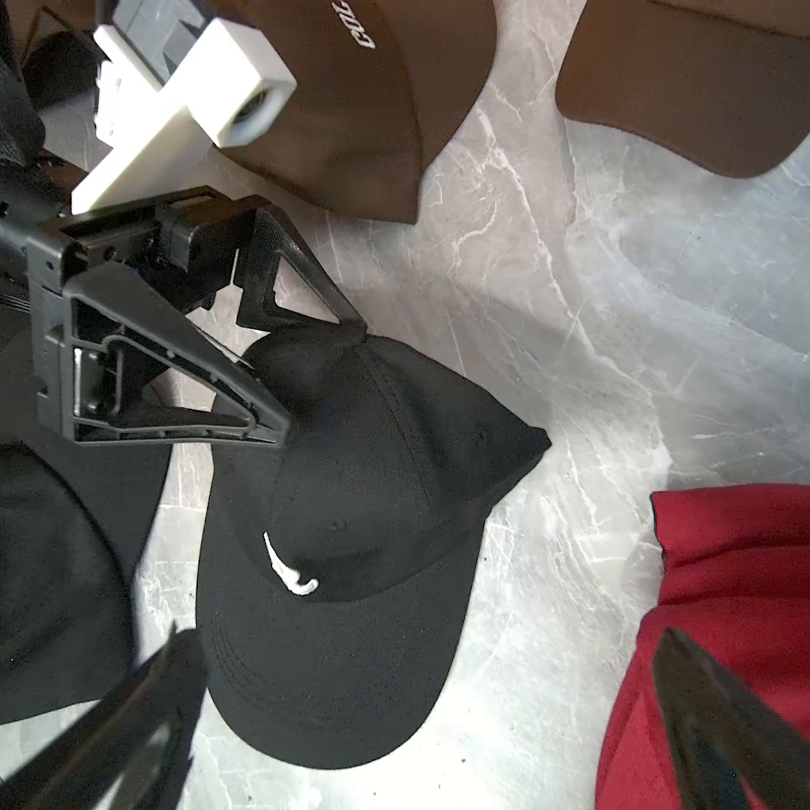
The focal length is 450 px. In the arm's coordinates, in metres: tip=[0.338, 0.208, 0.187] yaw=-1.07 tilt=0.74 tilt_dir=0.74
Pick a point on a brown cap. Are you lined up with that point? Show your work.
Brown cap: at (719, 77)
Going straight down, the gripper lands at: (493, 572)
Error right in the picture ≈ 0.138 m
Error up in the picture ≈ 0.258 m
Picture right, in the arm's axes = (cos(yaw), sin(yaw)) = (cos(-1.07), sin(-1.07)) = (0.480, -0.877)
Picture up, in the arm's axes = (-sin(yaw), cos(yaw)) = (0.877, 0.480)
Move = error right * picture right + error up * picture up = 0.138 * (0.480, -0.877) + 0.258 * (0.877, 0.480) = (0.293, 0.003) m
Goal = tip + move = (0.338, 0.208) + (0.293, 0.003) = (0.631, 0.211) m
Distance to move = sqrt(0.293^2 + 0.003^2) = 0.293 m
Lined up (within 0.02 m)? 0.293 >= 0.02, so no
